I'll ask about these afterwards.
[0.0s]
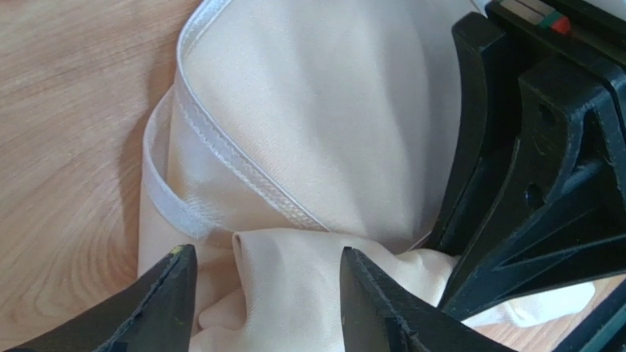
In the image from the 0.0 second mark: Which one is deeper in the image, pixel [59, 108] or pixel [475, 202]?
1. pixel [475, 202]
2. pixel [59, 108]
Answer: 1. pixel [475, 202]
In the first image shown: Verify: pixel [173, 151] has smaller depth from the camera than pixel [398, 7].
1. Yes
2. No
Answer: 1. Yes
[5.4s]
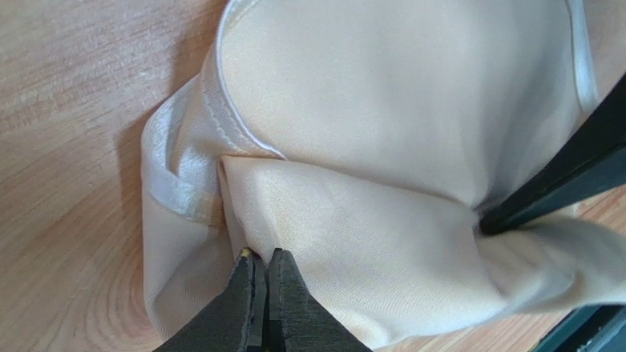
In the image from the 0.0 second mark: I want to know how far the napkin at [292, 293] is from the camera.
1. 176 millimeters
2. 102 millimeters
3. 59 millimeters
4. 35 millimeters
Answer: 1. 176 millimeters
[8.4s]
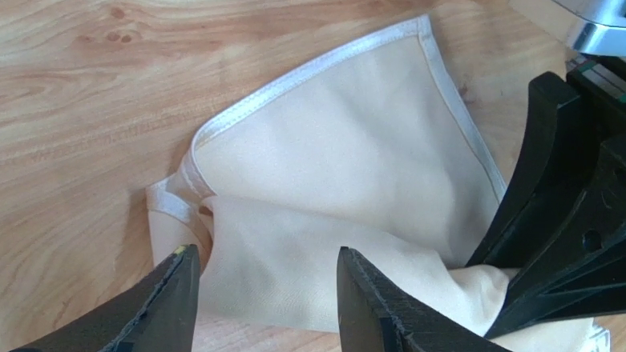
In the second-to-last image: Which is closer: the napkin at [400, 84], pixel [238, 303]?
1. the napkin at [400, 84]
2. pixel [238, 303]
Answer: 2. pixel [238, 303]
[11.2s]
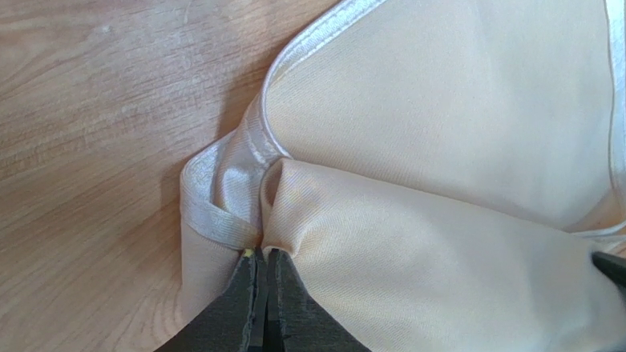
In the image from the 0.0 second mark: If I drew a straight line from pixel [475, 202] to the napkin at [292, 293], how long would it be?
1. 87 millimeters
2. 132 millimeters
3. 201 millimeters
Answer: 1. 87 millimeters
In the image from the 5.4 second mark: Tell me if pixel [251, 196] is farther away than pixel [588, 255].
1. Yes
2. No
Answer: 2. No
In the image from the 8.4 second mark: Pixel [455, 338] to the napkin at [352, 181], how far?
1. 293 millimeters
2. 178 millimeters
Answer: 2. 178 millimeters
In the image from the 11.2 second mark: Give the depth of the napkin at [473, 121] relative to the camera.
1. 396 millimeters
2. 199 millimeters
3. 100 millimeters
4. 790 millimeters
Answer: 2. 199 millimeters
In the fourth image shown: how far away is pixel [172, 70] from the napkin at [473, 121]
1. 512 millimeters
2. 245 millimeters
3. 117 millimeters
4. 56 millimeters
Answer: 3. 117 millimeters
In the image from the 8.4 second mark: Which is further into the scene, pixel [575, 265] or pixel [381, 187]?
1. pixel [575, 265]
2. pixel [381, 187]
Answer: 2. pixel [381, 187]
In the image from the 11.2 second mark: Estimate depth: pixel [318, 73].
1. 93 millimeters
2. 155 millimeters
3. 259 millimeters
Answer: 2. 155 millimeters
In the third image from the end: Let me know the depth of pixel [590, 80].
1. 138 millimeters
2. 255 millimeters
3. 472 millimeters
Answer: 2. 255 millimeters
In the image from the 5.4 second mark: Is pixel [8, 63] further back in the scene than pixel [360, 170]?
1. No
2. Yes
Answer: 1. No
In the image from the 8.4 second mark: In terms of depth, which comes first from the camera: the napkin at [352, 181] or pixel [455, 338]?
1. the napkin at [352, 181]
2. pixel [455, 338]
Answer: 2. pixel [455, 338]
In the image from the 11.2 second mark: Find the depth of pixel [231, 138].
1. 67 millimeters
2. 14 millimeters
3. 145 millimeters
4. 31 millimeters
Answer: 3. 145 millimeters
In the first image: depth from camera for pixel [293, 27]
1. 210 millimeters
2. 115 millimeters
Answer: 1. 210 millimeters
